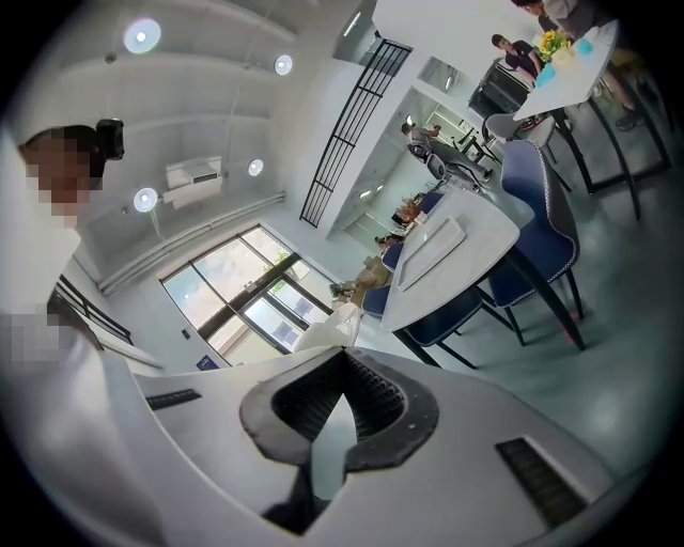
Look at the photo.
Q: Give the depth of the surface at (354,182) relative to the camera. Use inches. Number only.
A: 173.0
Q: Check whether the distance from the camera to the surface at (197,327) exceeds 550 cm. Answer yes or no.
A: no
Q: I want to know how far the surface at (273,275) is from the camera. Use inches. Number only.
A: 167.7
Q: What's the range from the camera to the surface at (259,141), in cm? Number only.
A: 376.4
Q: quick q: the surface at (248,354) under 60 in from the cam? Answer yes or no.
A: no
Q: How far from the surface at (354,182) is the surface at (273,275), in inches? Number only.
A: 138.6
